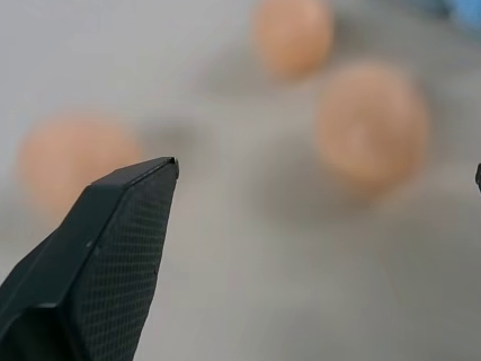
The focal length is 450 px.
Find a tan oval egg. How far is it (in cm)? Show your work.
Pixel: (293, 20)
Edges: (252, 32), (333, 32)
Span in pixels = 333 − 252 = 81 px
Physical span ≈ 3.9 cm
Depth = focal length × physical span ÷ span in pixels = 450 × 3.9 ÷ 81 = 21.7 cm
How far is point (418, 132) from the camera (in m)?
0.159
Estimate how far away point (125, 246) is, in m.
0.071
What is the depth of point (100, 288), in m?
0.064
